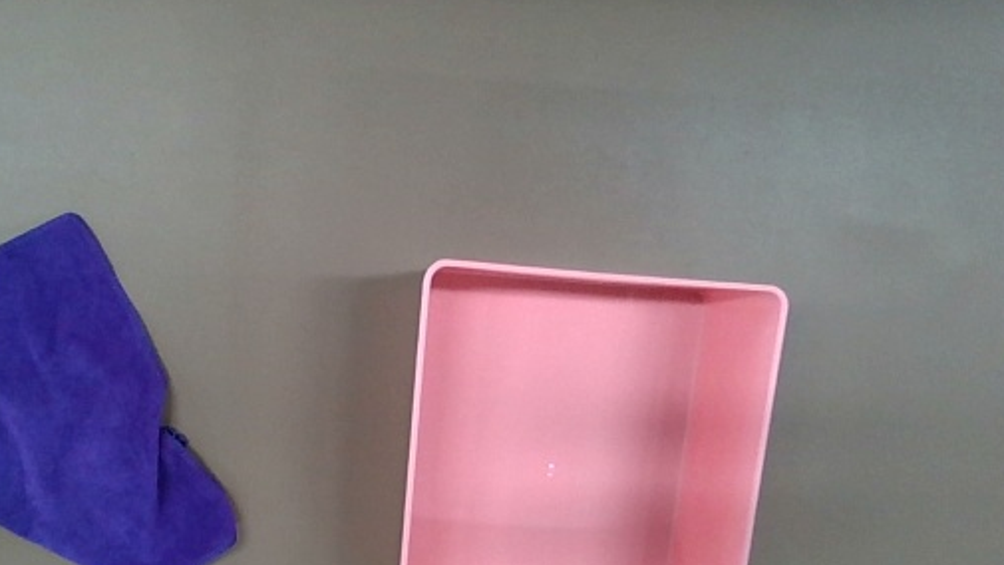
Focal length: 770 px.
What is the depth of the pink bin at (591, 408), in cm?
55.1
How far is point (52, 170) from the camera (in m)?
0.554
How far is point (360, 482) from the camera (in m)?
0.601
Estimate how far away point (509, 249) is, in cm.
58.0
